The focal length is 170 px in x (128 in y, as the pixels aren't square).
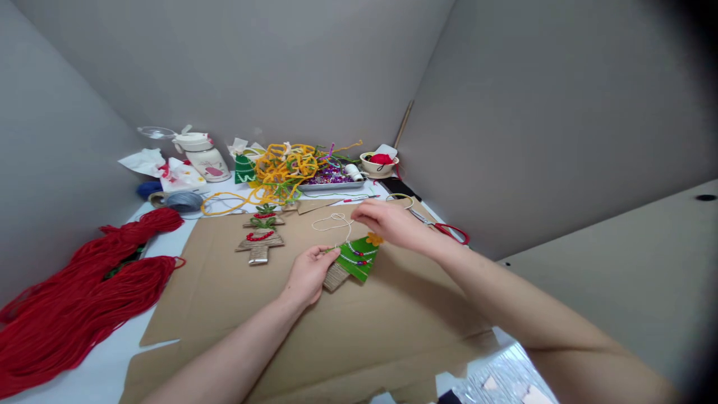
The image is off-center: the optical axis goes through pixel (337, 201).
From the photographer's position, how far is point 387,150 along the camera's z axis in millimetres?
641

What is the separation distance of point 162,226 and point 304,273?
369 mm

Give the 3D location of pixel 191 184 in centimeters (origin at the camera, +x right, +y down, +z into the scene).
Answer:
(-40.1, -6.3, 47.9)

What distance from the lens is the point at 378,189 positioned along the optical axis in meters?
0.586

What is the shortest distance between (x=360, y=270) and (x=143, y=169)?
0.616 meters

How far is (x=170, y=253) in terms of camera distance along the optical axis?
352 millimetres

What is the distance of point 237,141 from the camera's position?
0.516m

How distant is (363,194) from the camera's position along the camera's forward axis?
1.827 feet

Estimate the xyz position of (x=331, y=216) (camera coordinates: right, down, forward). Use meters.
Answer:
(-0.016, 0.050, 0.452)

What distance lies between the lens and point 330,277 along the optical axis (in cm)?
30.2

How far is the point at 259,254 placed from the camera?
13.51 inches

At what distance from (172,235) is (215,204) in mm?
128

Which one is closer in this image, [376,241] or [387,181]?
[376,241]

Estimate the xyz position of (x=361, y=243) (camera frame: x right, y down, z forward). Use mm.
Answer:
(45, 104, 329)

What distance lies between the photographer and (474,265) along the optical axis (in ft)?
0.726

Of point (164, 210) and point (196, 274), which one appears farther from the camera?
point (164, 210)

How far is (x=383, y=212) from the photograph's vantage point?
0.249 m

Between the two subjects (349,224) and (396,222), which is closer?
(396,222)

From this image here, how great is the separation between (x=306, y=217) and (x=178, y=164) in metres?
0.376

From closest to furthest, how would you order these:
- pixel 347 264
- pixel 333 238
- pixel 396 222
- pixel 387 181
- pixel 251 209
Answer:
pixel 396 222
pixel 347 264
pixel 333 238
pixel 251 209
pixel 387 181

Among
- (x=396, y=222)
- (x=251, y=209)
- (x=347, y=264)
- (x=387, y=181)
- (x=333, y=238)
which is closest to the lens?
(x=396, y=222)

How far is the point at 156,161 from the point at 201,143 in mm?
145

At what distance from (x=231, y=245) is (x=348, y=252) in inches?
9.71
